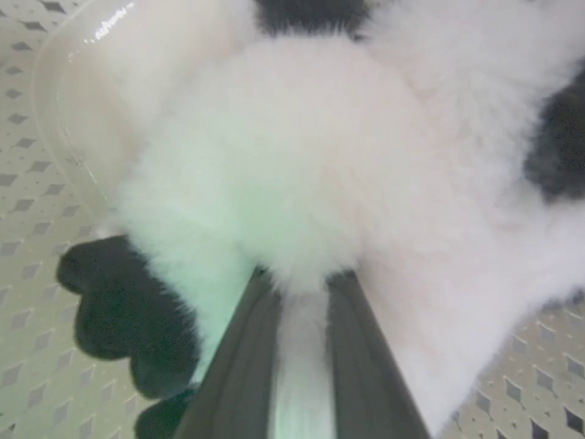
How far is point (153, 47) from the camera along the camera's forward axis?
0.14 meters

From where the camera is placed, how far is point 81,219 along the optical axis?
156 millimetres

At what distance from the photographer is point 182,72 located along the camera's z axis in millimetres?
142

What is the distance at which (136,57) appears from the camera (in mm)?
141

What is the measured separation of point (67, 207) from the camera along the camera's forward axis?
0.15 metres

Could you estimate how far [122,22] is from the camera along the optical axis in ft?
0.44

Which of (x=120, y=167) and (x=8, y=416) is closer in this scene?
(x=8, y=416)

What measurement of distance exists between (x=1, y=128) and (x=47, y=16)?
53mm

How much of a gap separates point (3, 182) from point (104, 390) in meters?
0.10

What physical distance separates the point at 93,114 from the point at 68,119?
12 millimetres

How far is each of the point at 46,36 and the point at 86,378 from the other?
153mm

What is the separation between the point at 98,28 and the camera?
0.444ft

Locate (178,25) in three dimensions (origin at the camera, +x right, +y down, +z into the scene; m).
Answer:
(-0.052, -0.088, 0.133)

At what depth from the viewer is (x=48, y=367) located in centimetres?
12.4

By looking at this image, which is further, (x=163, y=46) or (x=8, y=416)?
(x=163, y=46)

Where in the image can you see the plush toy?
(312,170)

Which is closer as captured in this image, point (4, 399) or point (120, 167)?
point (4, 399)

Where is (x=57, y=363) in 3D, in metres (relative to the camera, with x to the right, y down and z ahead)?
(-0.098, 0.060, 0.127)
